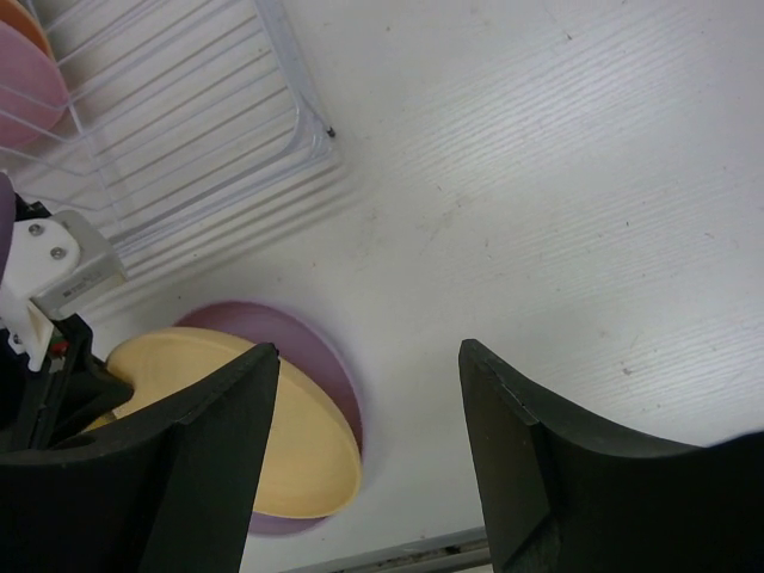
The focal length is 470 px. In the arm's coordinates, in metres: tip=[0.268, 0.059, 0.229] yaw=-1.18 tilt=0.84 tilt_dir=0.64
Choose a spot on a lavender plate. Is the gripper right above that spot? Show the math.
Lavender plate: pixel (256, 322)
Going straight down, the gripper lands at: (452, 296)
Error right in the picture: about -0.160 m
Error up in the picture: about -0.024 m
Picture right, in the arm's axes = (cos(yaw), sin(yaw)) = (cos(-1.18), sin(-1.18)) = (0.381, -0.925)
Picture up, in the arm's axes = (-sin(yaw), cos(yaw)) = (0.925, 0.381)
Move = error right * picture right + error up * picture up = -0.160 * (0.381, -0.925) + (-0.024) * (0.925, 0.381) = (-0.083, 0.139) m
Goal = tip + move = (0.268, 0.059) + (-0.083, 0.139) = (0.185, 0.198) m
Distance to move = sqrt((-0.083)^2 + 0.139^2) = 0.162 m
Lined up (within 0.02 m)? 0.162 >= 0.02, so no
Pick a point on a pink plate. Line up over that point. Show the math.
Pink plate: pixel (32, 88)
Going straight down, the gripper lands at: (452, 296)
Error right in the picture: about -0.307 m
Error up in the picture: about 0.159 m
Picture right, in the arm's axes = (cos(yaw), sin(yaw)) = (cos(-1.18), sin(-1.18)) = (0.381, -0.925)
Picture up, in the arm's axes = (-sin(yaw), cos(yaw)) = (0.925, 0.381)
Move = error right * picture right + error up * picture up = -0.307 * (0.381, -0.925) + 0.159 * (0.925, 0.381) = (0.030, 0.345) m
Goal = tip + move = (0.268, 0.059) + (0.030, 0.345) = (0.298, 0.404) m
Distance to move = sqrt(0.030^2 + 0.345^2) = 0.346 m
Lined up before moving (within 0.02 m)? 0.346 >= 0.02, so no
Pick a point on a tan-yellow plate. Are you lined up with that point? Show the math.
Tan-yellow plate: pixel (312, 464)
Going straight down, the gripper lands at: (452, 296)
Error right in the picture: about -0.107 m
Error up in the picture: about -0.132 m
Picture right, in the arm's axes = (cos(yaw), sin(yaw)) = (cos(-1.18), sin(-1.18)) = (0.381, -0.925)
Picture up, in the arm's axes = (-sin(yaw), cos(yaw)) = (0.925, 0.381)
Move = error right * picture right + error up * picture up = -0.107 * (0.381, -0.925) + (-0.132) * (0.925, 0.381) = (-0.163, 0.049) m
Goal = tip + move = (0.268, 0.059) + (-0.163, 0.049) = (0.105, 0.108) m
Distance to move = sqrt((-0.163)^2 + 0.049^2) = 0.170 m
Lined up (within 0.02 m)? 0.170 >= 0.02, so no
